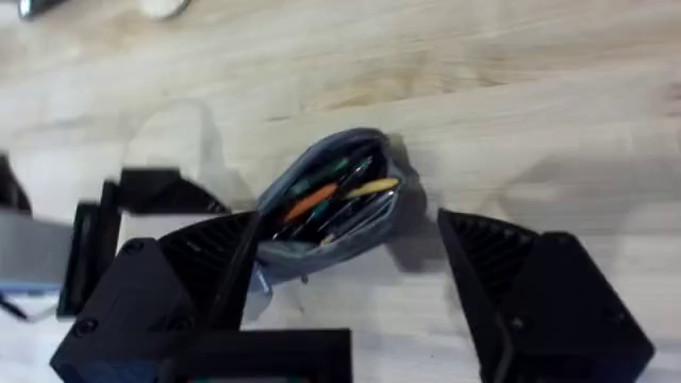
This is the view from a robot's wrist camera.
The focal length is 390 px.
the depth at pixel (459, 55)? 14.5 in
How far away does pixel (46, 255) sit from the point where this was shot? 12.0 in
Can you measure pixel (277, 288) to pixel (459, 55)? 12.0 in
What is the distance between pixel (46, 255) and pixel (393, 153), measured point to point? 12.1 in
